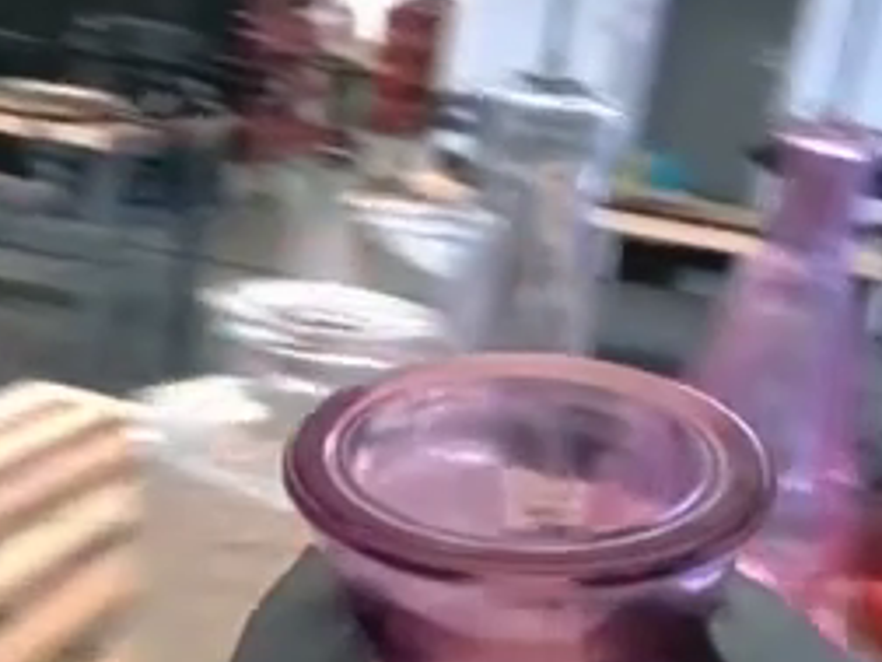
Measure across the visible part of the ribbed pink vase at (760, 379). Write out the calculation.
Real size ≈ 4.8 cm
Edges: (694, 376), (862, 384)
Size in the image = √((862 - 694)² + (384 - 376)²) = 168 px
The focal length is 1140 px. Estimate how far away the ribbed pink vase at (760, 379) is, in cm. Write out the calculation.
Depth = focal length · real size / size in the image = 1140 · 4.8 / 168 = 32.6 cm
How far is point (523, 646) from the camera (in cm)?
8.3
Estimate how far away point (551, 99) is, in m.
0.33
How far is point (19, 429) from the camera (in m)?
0.42
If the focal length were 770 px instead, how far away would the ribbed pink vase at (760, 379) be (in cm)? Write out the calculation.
Depth = focal length · real size / size in the image = 770 · 4.8 / 168 = 22.0 cm
